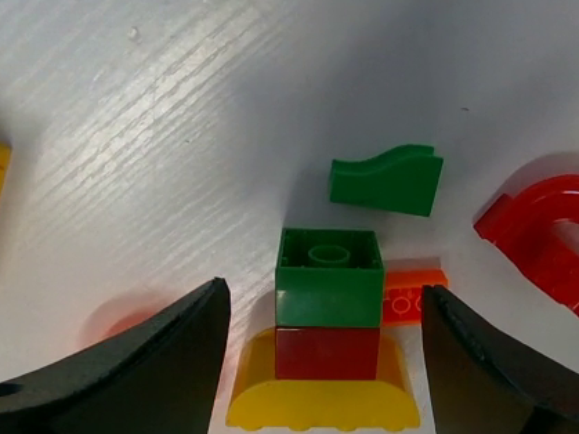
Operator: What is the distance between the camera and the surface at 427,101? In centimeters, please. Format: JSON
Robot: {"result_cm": 16.6}
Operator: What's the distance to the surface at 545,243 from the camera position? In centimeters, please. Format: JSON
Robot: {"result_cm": 16.6}
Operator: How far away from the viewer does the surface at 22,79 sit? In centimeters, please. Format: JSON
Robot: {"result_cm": 17.2}
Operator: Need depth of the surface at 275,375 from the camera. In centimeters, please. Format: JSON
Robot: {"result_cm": 16.8}
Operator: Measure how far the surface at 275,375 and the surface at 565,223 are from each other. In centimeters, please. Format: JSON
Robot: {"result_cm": 10.7}
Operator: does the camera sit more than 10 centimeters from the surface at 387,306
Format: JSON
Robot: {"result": true}
